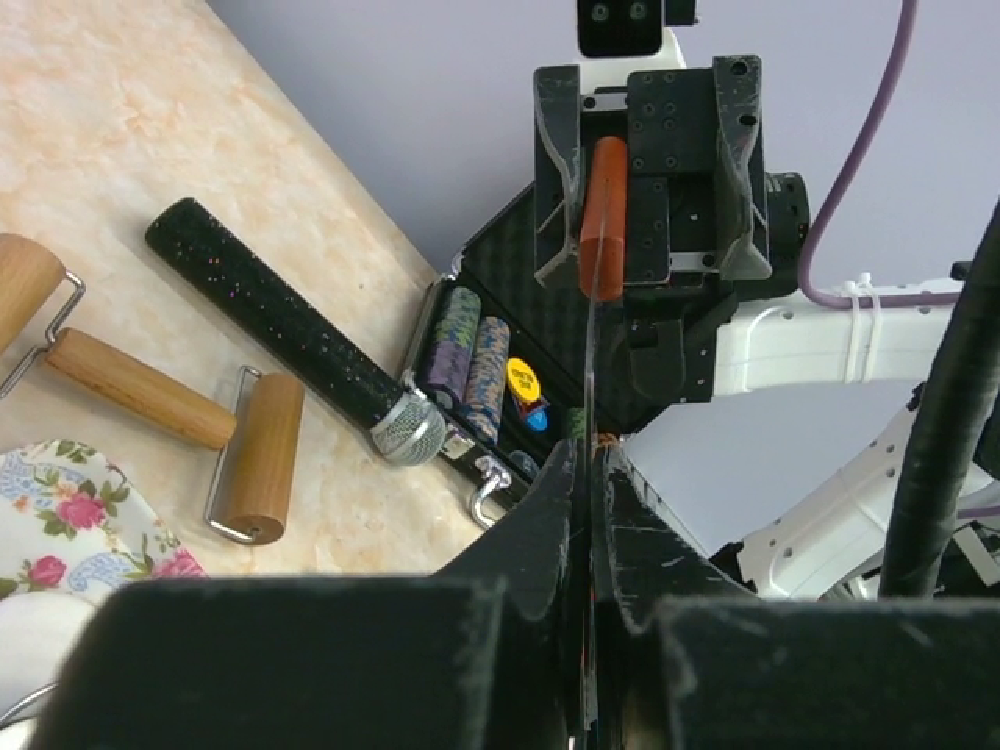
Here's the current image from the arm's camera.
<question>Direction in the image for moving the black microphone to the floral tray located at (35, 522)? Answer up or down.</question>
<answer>down</answer>
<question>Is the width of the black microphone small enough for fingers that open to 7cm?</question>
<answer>yes</answer>
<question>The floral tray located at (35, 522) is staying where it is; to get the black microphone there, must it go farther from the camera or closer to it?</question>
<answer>closer</answer>
